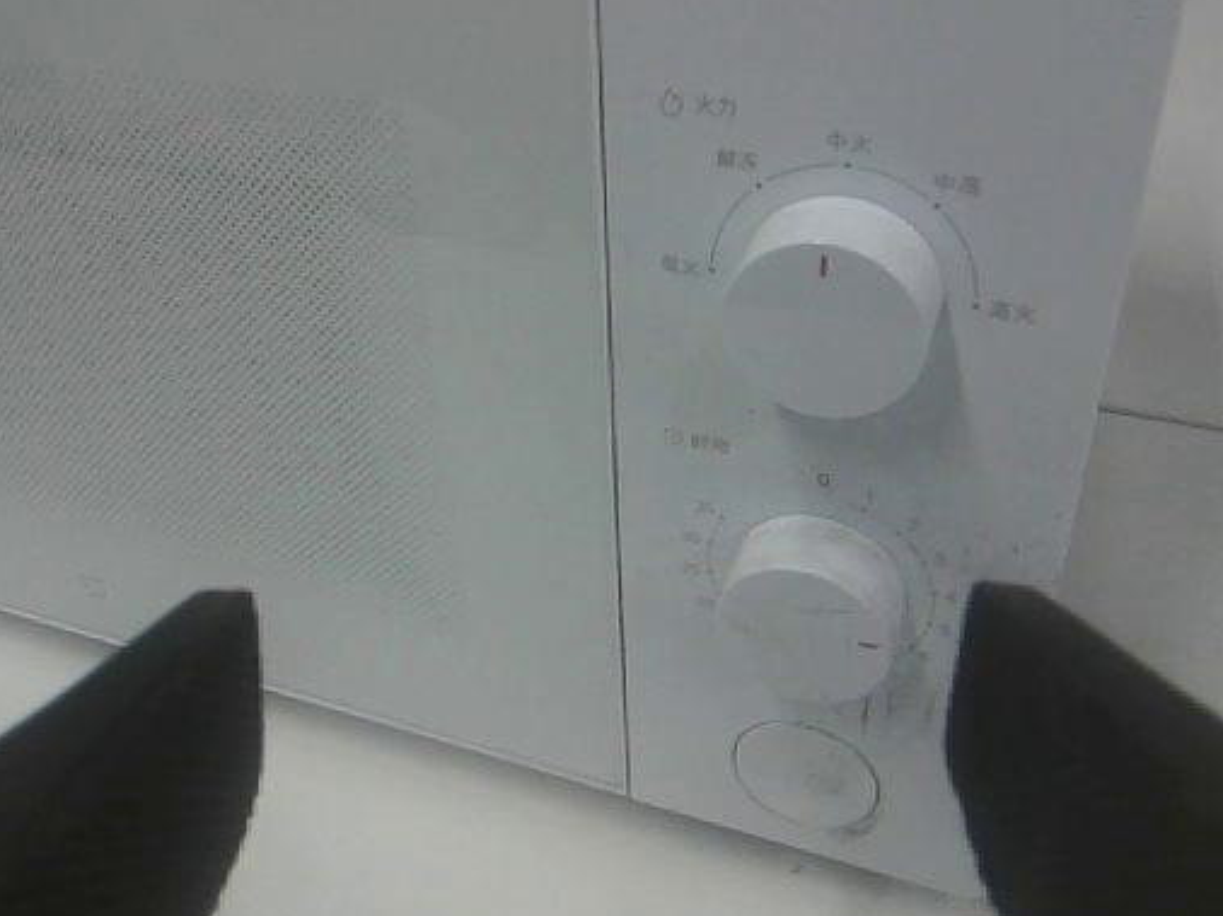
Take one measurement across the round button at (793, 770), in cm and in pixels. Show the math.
True size ≈ 3.6 cm
Edge pixels: (736, 748), (875, 803)
Apparent size = √((875 - 736)² + (803 - 748)²) = 149 px
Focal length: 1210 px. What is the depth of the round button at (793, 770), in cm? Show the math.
Depth = focal length × true size / apparent size = 1210 × 3.6 / 149 = 29.2 cm
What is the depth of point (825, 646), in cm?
24.9
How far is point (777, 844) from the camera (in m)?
0.340
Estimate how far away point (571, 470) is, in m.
0.272
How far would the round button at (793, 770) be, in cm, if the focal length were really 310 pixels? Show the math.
Depth = focal length × true size / apparent size = 310 × 3.6 / 149 = 7.5 cm
